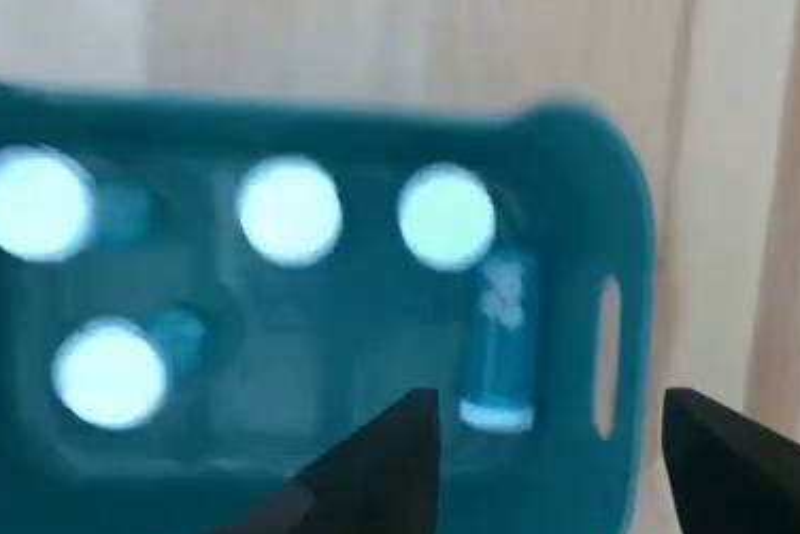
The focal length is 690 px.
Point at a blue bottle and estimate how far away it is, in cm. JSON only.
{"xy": [494, 401], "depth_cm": 23.7}
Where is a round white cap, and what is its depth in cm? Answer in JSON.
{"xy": [30, 188], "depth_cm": 17.0}
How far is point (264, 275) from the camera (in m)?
0.241
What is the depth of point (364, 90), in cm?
24.0
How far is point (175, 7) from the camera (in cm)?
22.6
